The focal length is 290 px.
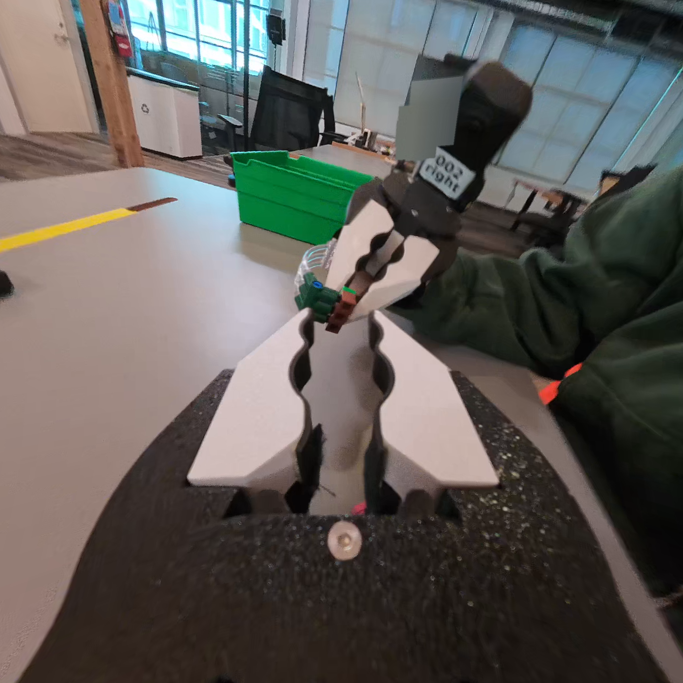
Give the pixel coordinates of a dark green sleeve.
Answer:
(572, 295)

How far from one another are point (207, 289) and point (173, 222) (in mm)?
210

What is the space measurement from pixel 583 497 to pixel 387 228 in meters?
0.248

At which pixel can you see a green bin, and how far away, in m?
(292, 196), 0.452 m

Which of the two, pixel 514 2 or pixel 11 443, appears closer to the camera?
pixel 11 443

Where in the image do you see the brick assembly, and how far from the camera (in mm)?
(331, 305), 157 mm

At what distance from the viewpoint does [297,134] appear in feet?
6.283

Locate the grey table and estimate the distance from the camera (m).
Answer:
(129,332), 0.245 m

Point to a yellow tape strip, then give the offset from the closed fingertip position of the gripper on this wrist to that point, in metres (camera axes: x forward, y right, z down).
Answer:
(66, 227), offset (0.208, -0.346, -0.128)

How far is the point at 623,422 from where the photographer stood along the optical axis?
0.733ft

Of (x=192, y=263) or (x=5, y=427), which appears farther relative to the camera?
(x=192, y=263)

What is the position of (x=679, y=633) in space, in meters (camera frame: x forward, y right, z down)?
(0.185, 0.218, 0.188)

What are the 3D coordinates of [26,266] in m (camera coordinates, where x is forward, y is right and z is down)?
(0.283, -0.311, -0.074)

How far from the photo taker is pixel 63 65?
3.288 meters

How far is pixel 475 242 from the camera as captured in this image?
12.064ft

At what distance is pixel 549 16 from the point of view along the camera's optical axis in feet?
13.788

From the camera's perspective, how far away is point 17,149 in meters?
2.647

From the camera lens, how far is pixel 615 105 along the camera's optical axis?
4.728m

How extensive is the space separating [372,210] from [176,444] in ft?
0.639

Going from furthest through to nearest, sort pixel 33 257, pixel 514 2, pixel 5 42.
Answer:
pixel 514 2 > pixel 5 42 > pixel 33 257

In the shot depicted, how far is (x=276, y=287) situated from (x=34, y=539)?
283 mm

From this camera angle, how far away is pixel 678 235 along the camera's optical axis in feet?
0.819
